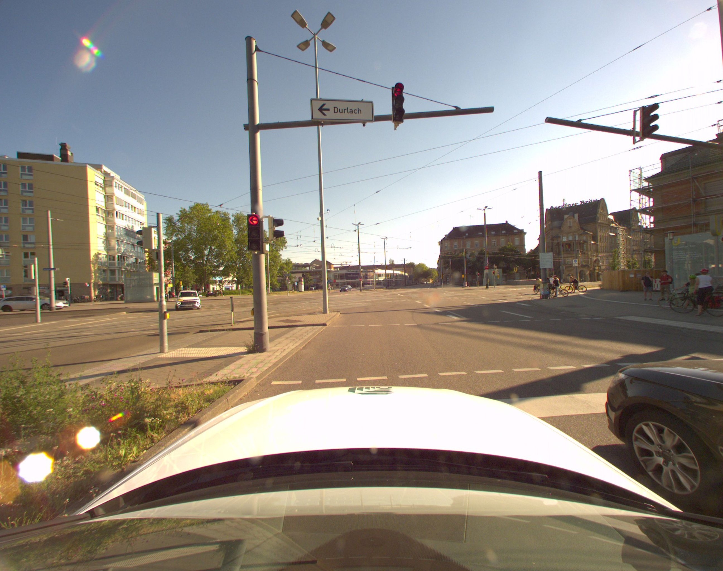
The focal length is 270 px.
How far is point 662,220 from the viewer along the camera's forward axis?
2609 centimetres

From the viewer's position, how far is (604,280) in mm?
30367

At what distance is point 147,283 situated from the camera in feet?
125

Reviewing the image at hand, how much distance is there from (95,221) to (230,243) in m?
21.2

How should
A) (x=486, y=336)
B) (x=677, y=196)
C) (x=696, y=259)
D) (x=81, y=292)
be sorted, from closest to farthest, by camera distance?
(x=486, y=336), (x=696, y=259), (x=677, y=196), (x=81, y=292)

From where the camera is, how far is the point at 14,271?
4232 cm

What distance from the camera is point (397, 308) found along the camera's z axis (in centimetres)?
1737

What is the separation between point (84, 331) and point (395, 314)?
44.1 ft

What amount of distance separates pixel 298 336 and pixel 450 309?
34.3ft

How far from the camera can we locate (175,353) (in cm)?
665

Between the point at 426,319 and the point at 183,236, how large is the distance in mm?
62159

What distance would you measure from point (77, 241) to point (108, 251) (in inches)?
197

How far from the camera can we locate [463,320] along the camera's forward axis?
11598 mm

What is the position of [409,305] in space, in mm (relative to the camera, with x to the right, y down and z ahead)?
(2964, 1491, 18752)

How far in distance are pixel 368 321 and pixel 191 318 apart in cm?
1009

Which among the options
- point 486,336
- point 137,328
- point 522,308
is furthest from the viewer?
point 522,308

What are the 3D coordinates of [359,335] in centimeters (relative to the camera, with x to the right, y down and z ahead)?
(-21, 156, 826)

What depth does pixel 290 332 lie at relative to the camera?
9.01 meters

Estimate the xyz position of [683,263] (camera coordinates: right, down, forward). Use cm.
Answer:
(2260, -146, 1927)

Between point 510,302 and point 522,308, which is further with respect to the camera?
point 510,302

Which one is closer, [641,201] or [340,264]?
[641,201]

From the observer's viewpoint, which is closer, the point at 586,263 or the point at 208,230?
the point at 208,230

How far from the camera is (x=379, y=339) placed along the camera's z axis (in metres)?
7.64
